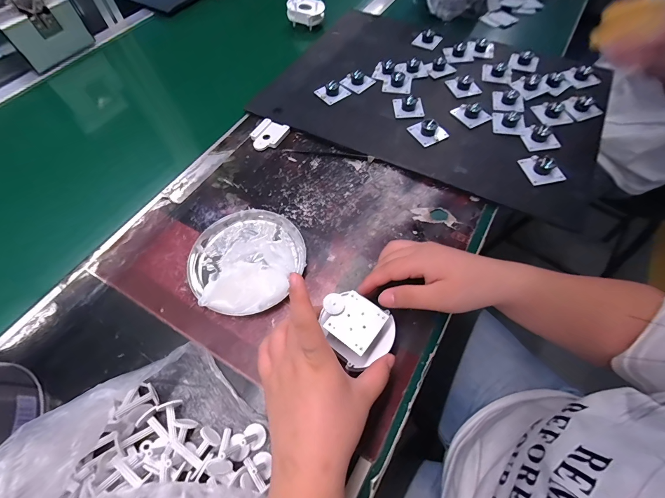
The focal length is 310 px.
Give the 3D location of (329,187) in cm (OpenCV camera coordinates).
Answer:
(-0.4, -8.2, 40.5)

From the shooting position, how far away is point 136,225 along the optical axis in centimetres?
38.7

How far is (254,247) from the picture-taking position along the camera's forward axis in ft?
1.19

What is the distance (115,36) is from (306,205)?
650mm

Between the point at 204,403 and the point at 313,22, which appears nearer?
the point at 204,403

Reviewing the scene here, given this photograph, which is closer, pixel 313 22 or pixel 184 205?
pixel 184 205

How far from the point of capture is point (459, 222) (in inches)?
14.63

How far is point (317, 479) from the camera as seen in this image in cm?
19.5

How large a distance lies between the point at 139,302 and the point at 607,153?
0.91 metres

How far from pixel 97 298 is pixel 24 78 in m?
0.53

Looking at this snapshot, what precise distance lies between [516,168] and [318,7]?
489 millimetres

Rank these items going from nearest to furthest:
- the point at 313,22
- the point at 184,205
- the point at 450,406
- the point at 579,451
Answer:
the point at 579,451, the point at 184,205, the point at 450,406, the point at 313,22

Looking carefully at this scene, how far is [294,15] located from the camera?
596 mm

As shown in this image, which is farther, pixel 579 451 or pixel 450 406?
pixel 450 406

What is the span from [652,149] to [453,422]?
0.64 metres

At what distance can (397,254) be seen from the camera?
293 mm

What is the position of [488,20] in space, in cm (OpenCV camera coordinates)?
(30.8, -45.0, 60.7)

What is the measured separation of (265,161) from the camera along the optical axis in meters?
0.43

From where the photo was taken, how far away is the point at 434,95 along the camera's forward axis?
19.02 inches

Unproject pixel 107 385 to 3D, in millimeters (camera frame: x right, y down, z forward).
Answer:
(-179, 109, 245)

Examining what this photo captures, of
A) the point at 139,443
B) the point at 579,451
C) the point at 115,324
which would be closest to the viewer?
the point at 579,451

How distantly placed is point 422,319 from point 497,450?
0.17 metres

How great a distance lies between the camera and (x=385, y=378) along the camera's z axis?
0.26 metres
